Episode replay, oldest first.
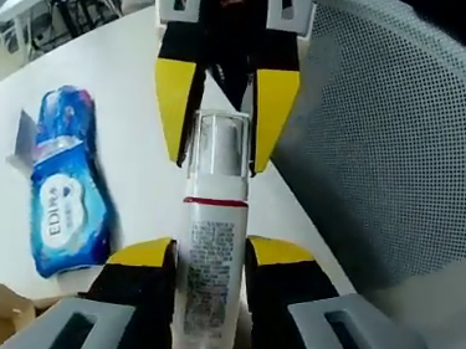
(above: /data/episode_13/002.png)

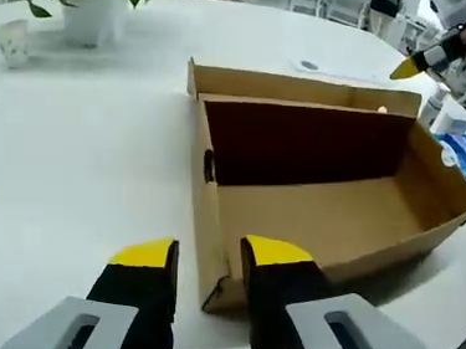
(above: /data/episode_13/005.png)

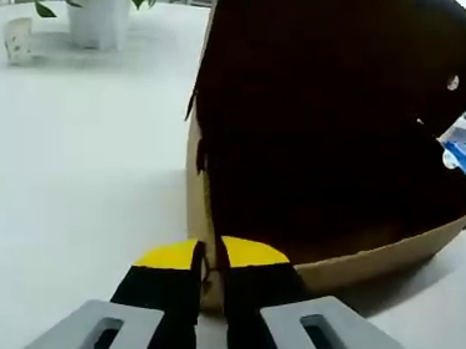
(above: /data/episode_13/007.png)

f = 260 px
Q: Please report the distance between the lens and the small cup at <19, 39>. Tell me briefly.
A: I'd estimate 31.2 centimeters.
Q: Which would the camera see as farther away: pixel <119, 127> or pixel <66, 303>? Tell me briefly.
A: The more distant is pixel <119, 127>.
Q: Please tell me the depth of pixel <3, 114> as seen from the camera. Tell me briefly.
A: The camera is 25.3 centimeters from pixel <3, 114>.
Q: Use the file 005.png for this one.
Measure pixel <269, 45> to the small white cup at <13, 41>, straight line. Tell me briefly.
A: 57.2 centimeters or so.
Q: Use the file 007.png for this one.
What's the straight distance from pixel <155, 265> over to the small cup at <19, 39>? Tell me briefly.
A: Roughly 50.1 centimeters in a straight line.
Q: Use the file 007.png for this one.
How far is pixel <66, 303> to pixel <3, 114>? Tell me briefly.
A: Looks like 28.0 centimeters.
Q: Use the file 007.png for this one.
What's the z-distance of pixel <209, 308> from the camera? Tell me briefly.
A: I'd estimate 17.7 centimeters.
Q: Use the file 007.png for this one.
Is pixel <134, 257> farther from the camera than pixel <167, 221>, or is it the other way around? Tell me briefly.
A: Pixel <167, 221> sits farther back.
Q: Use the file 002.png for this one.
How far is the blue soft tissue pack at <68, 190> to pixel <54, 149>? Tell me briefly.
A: About 7.9 centimeters, straight-line.
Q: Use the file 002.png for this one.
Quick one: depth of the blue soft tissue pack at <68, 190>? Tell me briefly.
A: Looks like 29.8 centimeters.
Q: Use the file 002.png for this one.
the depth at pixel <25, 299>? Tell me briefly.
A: It's roughly 17.2 centimeters from the lens.
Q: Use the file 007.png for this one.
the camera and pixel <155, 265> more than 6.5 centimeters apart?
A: Yes
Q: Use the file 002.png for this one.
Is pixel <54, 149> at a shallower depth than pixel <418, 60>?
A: No
